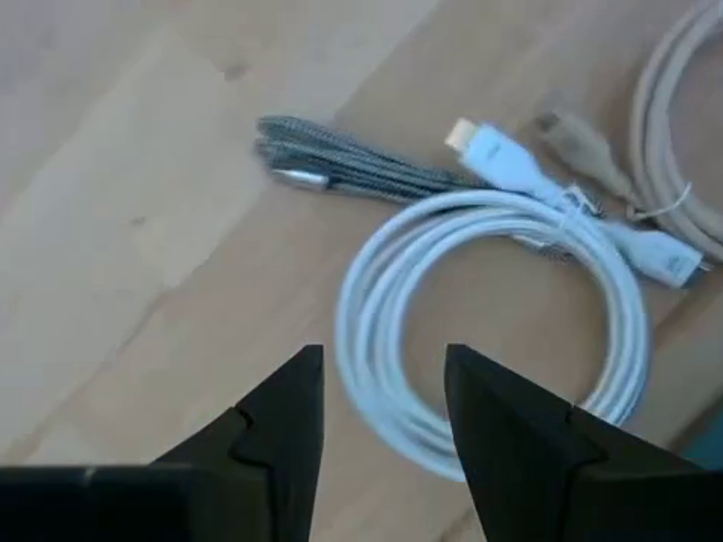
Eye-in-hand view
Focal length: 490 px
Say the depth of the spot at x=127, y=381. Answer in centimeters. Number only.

25.0

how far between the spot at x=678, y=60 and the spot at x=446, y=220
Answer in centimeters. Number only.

12.6

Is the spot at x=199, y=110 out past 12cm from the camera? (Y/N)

Y

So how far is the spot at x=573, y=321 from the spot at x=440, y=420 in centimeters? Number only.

8.1

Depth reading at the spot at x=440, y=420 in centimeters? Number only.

24.4

